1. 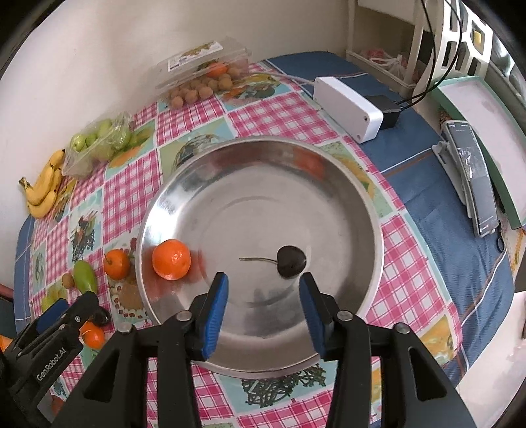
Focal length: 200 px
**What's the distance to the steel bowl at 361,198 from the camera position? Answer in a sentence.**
I'd say 160 mm.

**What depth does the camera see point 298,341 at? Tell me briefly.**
Depth: 146 mm.

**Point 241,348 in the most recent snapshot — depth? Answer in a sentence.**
Point 241,348 in the most recent snapshot sits about 151 mm away.

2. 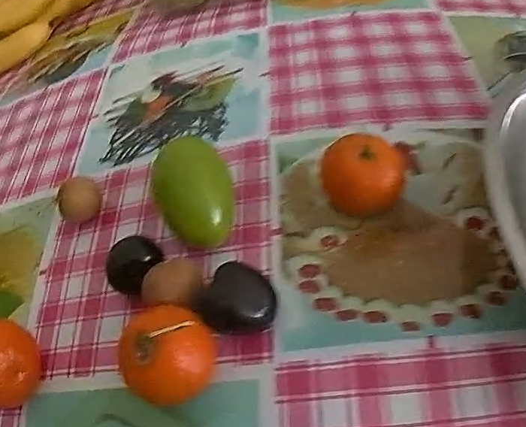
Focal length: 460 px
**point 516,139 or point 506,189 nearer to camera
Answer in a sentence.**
Point 506,189 is nearer.

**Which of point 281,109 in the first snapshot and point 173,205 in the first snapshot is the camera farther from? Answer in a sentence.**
I think point 281,109 in the first snapshot.

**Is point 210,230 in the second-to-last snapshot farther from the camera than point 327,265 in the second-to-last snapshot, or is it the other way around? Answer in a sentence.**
Point 210,230 in the second-to-last snapshot is further away.

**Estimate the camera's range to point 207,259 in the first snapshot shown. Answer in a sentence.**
I'd estimate 195 mm.

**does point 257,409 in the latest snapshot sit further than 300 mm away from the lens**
no

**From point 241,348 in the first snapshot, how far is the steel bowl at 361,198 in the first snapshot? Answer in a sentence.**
That's roughly 168 mm.

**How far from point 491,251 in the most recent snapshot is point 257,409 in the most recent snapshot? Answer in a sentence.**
It comes to 116 mm.

